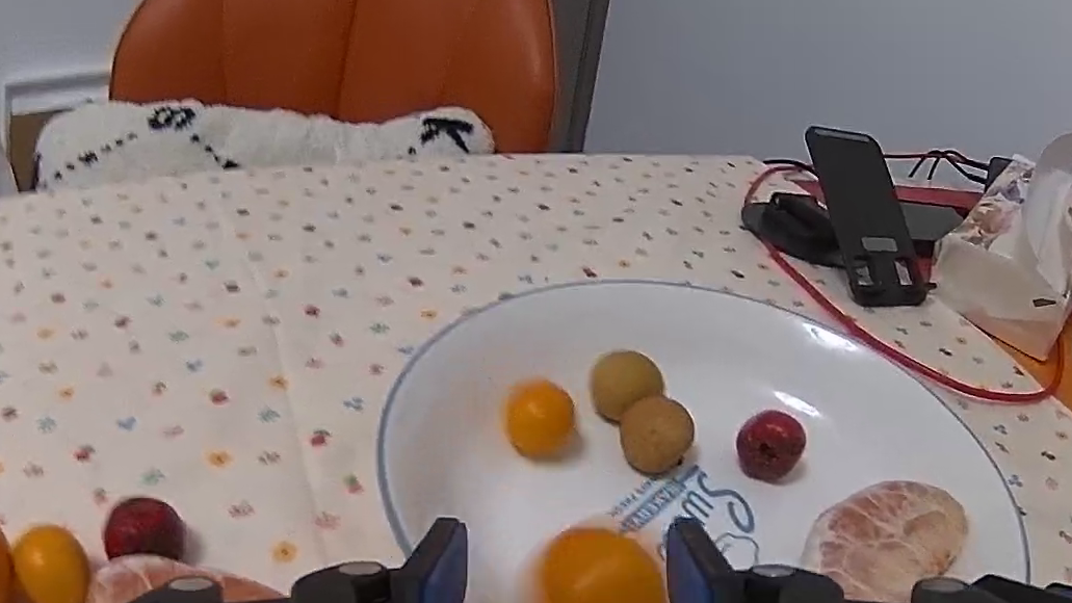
Operator: The tissue box near (1026, 271) or the white plate near (837, 346), farther from camera?
Robot: the tissue box
Operator: Nearer to camera: the kumquat near (50, 571), or the orange chair near (338, 21)?
Robot: the kumquat
Operator: How wide should I open the fingers to get around the small orange fruit near (539, 417) in millimetres?
Robot: 24mm
Operator: Now find how far the red fruit near (770, 444) is from the small orange fruit near (539, 417). (in millimetres)
Robot: 82mm
